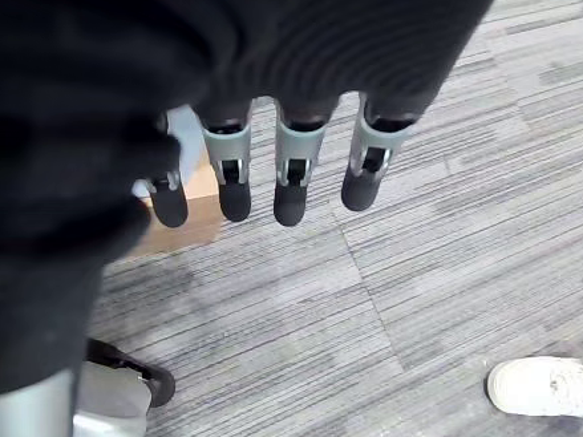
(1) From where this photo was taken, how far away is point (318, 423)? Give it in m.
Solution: The depth is 0.581 m.
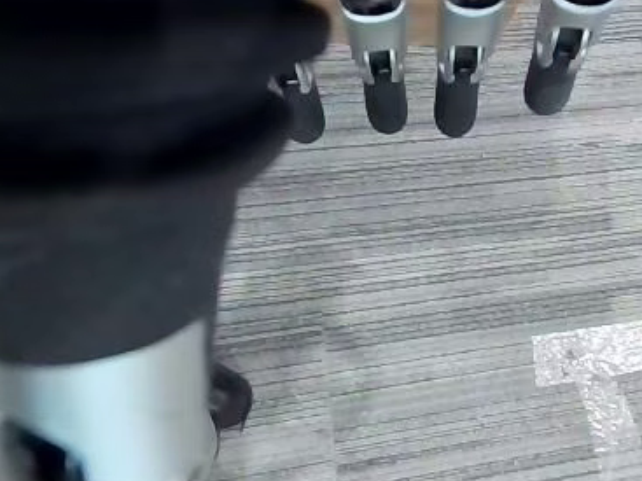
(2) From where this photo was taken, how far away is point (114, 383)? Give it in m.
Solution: The depth is 0.088 m.
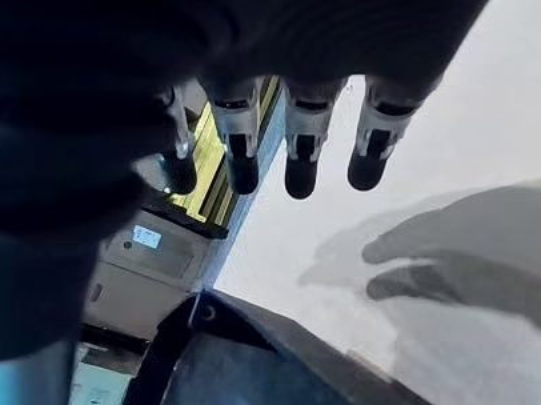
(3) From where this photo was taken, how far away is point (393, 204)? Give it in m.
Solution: The depth is 0.223 m.
